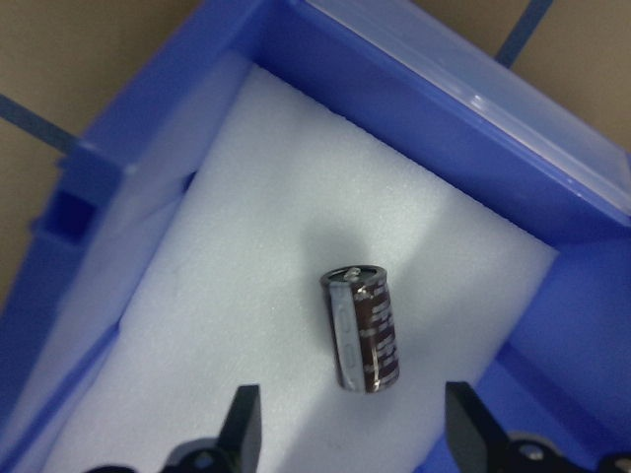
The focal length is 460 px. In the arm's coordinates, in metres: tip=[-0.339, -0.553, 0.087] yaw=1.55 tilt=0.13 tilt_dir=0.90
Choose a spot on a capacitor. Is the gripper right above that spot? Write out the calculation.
Capacitor: at (356, 290)
Spot straight below the gripper: (329, 334)
Offset right in the picture ≈ 0.011 m
Offset up in the picture ≈ 0.025 m
Picture right, in the arm's axes = (cos(yaw), sin(yaw)) = (cos(1.55), sin(1.55)) = (0.021, 1.000)
Picture up, in the arm's axes = (-sin(yaw), cos(yaw)) = (-1.000, 0.021)
Move = offset right · picture right + offset up · picture up = 0.011 · (0.021, 1.000) + 0.025 · (-1.000, 0.021) = (-0.025, 0.012) m
Goal = tip + move = (-0.339, -0.553) + (-0.025, 0.012) = (-0.364, -0.541) m
Distance to move = √((-0.025)² + 0.012²) = 0.028 m
Lined up (within 0.02 m)? 0.028 ≥ 0.02, so no
